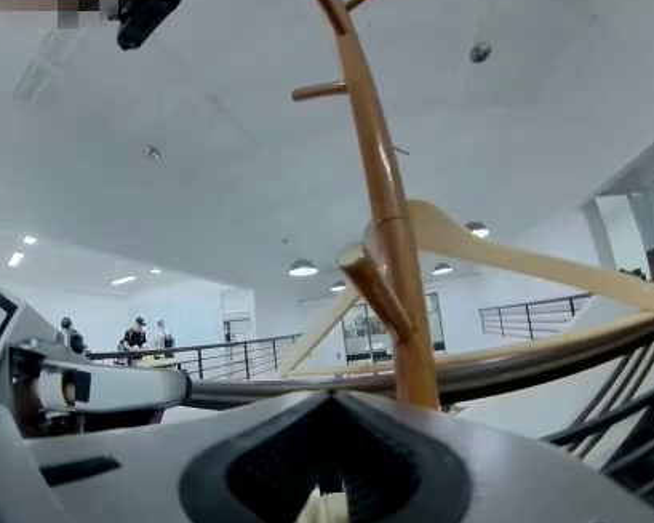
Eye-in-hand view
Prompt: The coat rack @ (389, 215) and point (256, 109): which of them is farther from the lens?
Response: point (256, 109)

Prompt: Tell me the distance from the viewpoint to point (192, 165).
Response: around 3.09 m

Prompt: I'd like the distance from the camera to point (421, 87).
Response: around 2.35 m

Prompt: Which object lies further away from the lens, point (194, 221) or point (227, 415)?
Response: point (194, 221)

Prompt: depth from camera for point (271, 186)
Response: around 3.80 m

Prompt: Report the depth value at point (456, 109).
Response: around 2.61 m

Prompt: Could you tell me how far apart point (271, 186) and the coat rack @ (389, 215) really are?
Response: around 3.92 m

